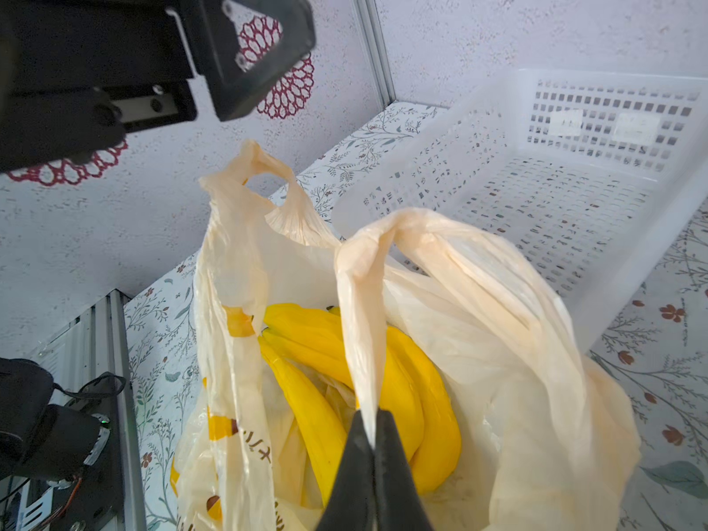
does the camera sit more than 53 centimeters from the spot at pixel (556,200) no
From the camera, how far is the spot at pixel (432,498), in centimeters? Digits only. 23.2
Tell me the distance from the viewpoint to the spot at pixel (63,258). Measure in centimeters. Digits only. 55.7
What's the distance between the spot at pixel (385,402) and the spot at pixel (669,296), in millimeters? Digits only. 275
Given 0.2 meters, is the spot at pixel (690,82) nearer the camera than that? no
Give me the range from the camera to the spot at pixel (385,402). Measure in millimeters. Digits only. 233
